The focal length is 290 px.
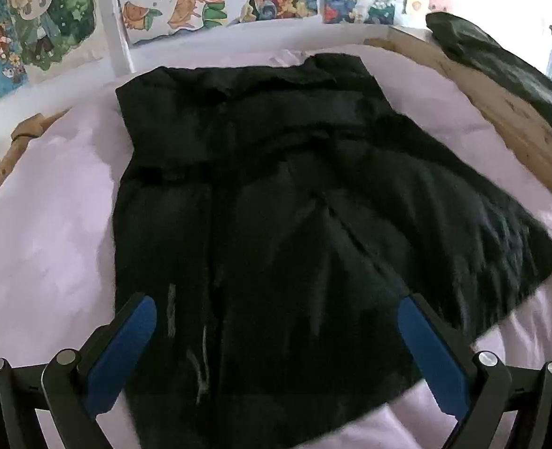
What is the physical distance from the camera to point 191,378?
191mm

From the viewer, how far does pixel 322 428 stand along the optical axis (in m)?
0.165

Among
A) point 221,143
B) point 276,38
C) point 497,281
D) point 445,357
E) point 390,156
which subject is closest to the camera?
point 445,357

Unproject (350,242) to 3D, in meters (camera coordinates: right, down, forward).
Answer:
(0.067, 0.016, 0.252)

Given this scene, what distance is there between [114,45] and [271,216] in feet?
2.109

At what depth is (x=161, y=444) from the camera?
0.508 feet

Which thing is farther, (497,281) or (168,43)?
(168,43)

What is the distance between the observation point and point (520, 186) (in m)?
0.346

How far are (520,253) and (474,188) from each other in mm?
103

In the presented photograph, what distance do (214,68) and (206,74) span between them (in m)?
0.028

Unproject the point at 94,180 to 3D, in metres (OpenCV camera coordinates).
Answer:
(-0.259, -0.060, 0.348)

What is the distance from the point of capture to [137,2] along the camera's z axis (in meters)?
0.474

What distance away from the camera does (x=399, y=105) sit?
499 mm

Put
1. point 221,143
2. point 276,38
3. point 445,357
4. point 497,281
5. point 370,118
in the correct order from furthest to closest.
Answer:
1. point 276,38
2. point 370,118
3. point 221,143
4. point 497,281
5. point 445,357

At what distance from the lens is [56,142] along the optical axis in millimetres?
396

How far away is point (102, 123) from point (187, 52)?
0.344m

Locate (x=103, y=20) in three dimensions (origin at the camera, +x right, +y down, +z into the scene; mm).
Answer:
(-424, -491, 475)

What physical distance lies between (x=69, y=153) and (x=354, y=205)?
44.2 centimetres

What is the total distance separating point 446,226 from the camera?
238 millimetres

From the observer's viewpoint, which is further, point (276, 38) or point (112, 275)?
point (276, 38)

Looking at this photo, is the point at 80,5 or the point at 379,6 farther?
the point at 379,6

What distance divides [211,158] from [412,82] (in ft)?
1.486

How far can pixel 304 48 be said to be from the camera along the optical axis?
2.362 feet
